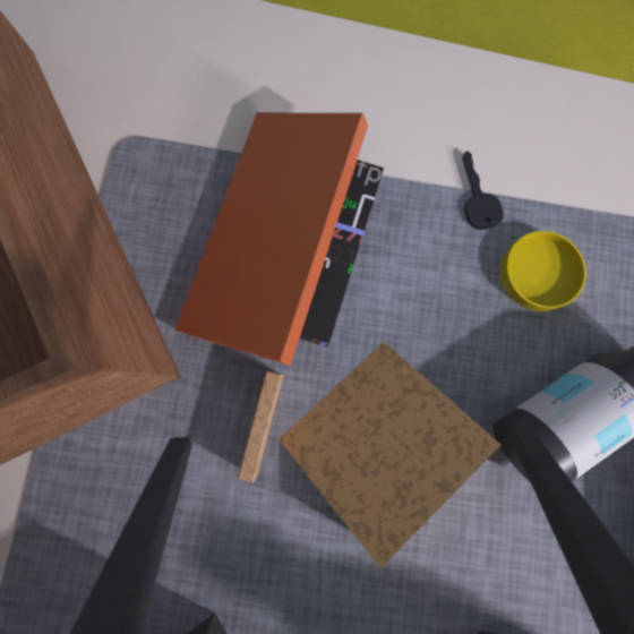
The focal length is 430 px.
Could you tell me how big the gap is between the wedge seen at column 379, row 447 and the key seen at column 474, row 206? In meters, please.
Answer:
0.098
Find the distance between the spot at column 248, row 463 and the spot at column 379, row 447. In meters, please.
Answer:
0.074
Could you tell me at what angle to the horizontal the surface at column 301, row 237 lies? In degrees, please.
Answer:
25
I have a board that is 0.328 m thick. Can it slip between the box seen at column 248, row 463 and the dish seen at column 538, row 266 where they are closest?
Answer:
No
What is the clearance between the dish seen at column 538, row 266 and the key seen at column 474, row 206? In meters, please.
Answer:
0.016
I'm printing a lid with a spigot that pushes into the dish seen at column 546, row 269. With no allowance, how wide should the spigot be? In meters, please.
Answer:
0.048
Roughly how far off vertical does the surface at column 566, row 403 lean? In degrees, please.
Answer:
45
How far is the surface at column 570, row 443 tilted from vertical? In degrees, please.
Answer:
87
